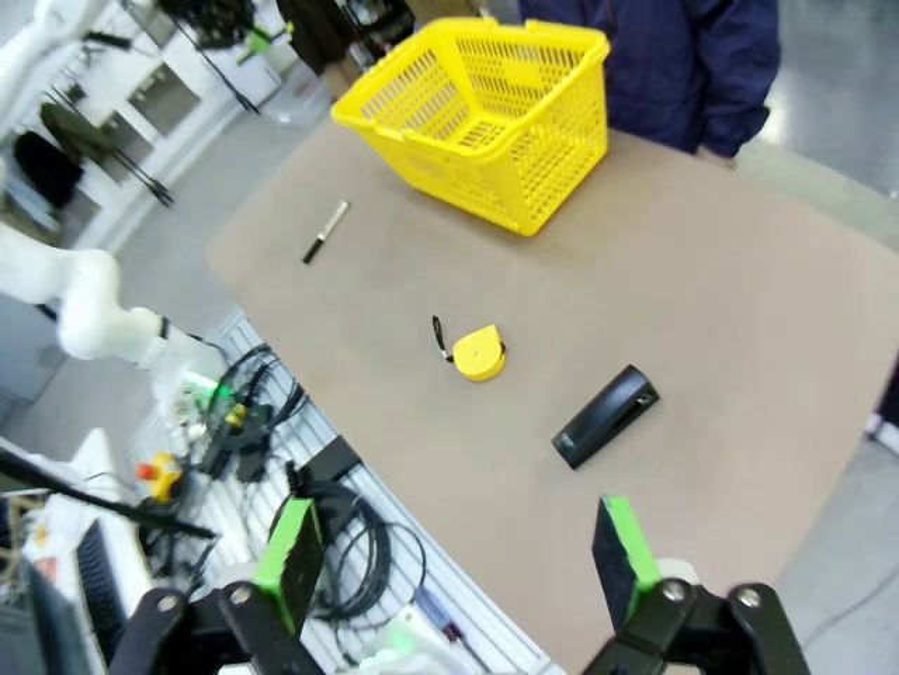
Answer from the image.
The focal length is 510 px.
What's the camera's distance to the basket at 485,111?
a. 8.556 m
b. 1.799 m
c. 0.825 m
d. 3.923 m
c.

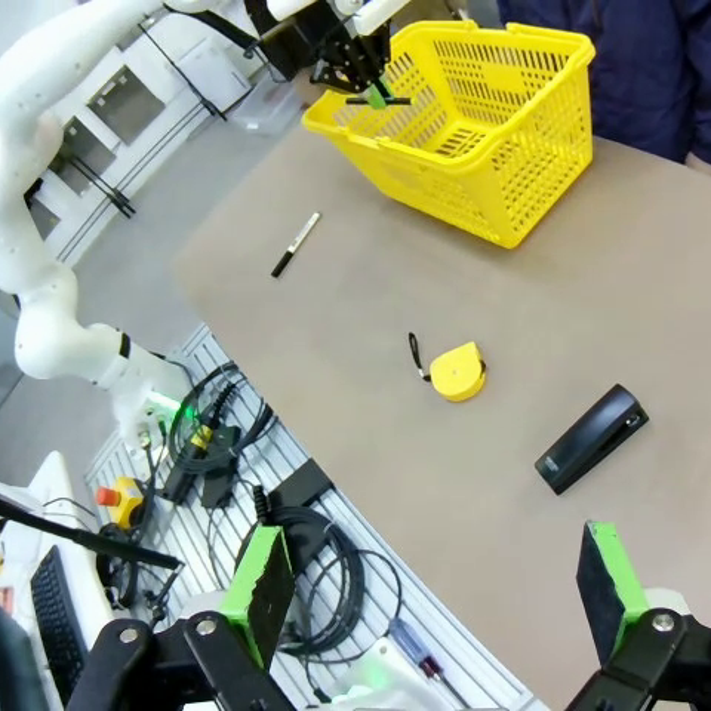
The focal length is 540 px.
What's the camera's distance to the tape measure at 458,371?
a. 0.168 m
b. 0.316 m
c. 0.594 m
c.

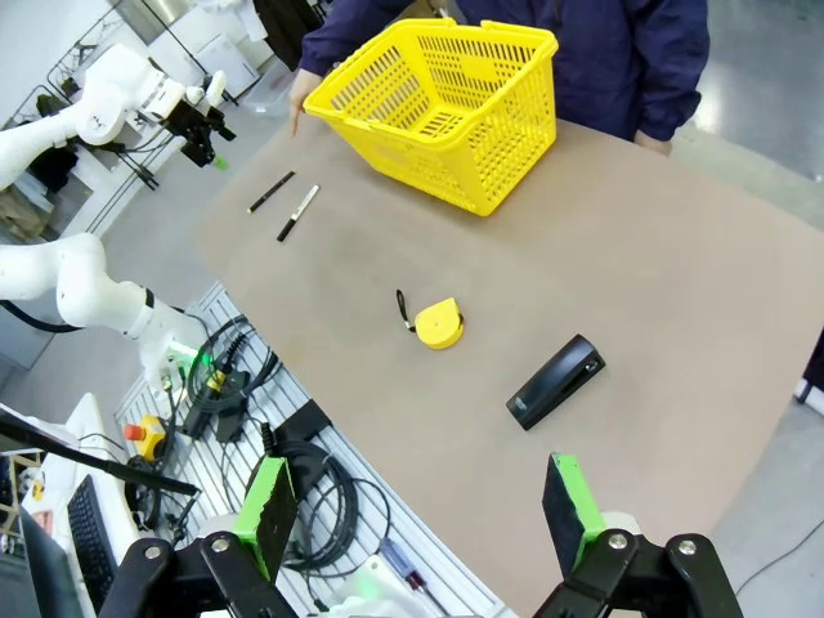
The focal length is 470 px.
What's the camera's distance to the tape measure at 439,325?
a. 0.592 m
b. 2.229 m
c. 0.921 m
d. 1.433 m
a.

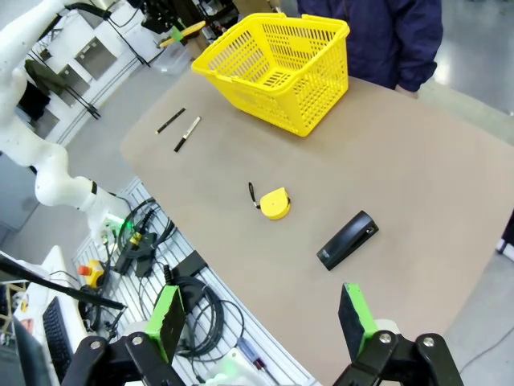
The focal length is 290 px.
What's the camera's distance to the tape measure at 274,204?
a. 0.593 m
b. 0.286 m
a.

